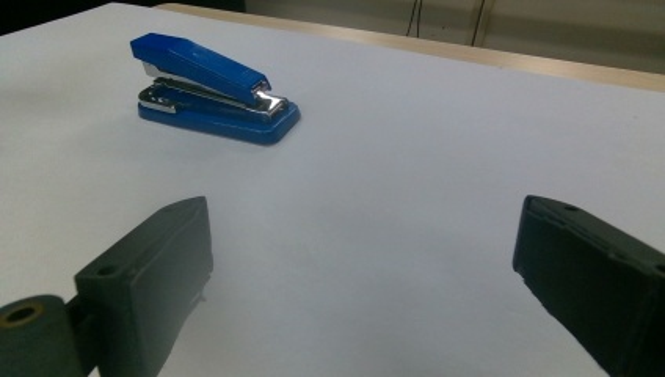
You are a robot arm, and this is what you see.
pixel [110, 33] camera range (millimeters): 440
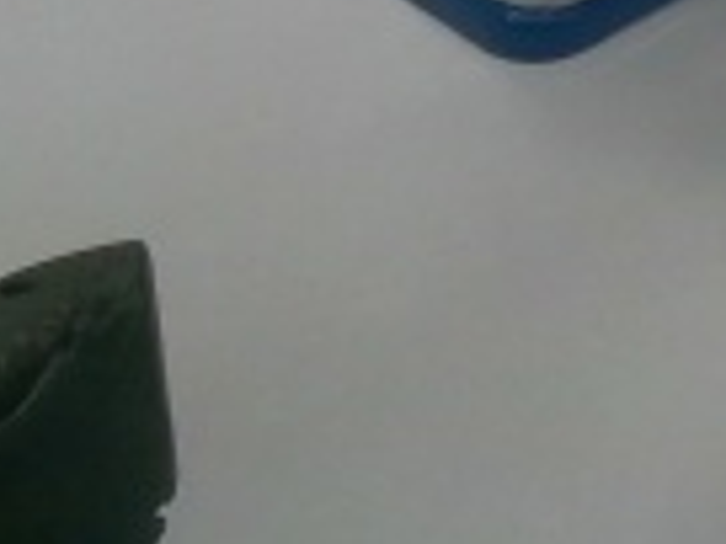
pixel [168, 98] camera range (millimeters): 246
